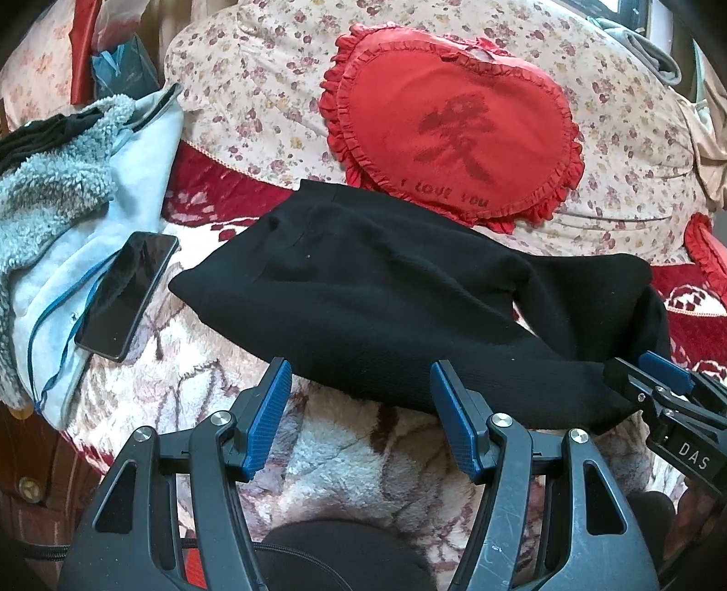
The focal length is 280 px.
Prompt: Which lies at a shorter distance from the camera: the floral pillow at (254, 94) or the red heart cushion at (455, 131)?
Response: red heart cushion

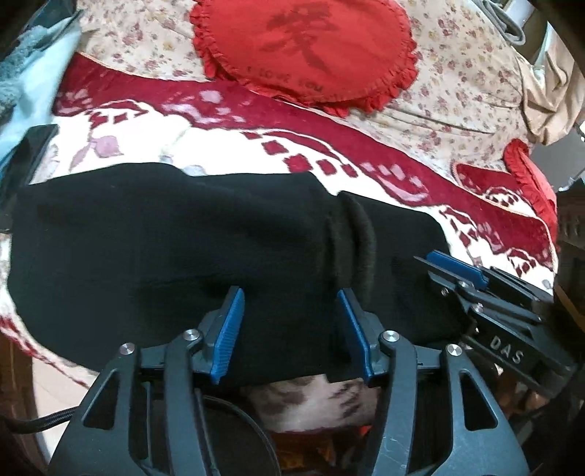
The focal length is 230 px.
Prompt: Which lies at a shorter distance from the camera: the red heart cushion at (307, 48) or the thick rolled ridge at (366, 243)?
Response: thick rolled ridge

